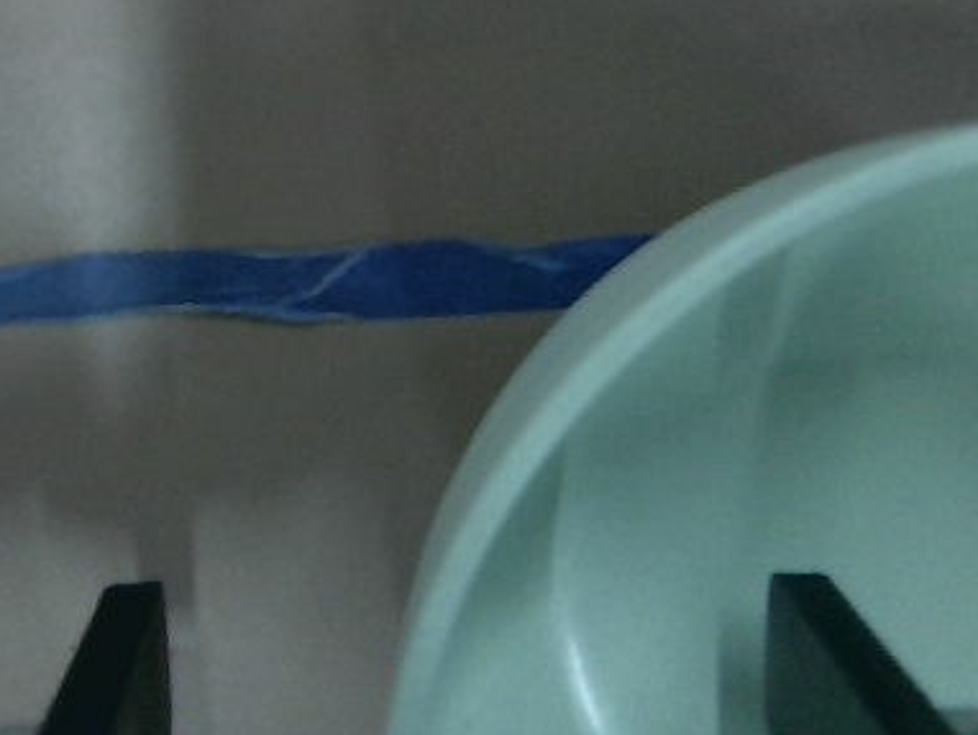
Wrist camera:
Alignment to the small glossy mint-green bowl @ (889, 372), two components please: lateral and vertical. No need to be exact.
Correction is 6 centimeters to the right and 3 centimeters up.
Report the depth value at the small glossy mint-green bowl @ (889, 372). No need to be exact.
Its depth is about 16 centimeters.
